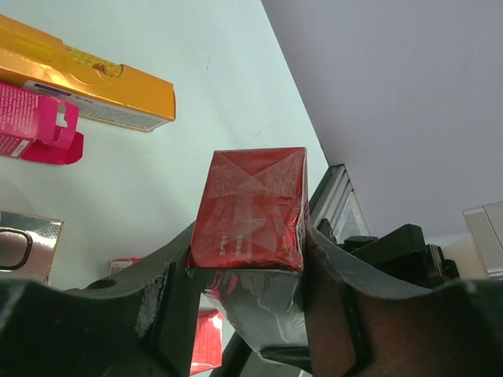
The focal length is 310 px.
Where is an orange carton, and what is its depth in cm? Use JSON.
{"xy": [118, 94], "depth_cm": 25.9}
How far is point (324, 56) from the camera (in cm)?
67.4
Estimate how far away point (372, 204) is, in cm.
81.8
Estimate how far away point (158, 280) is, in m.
0.08
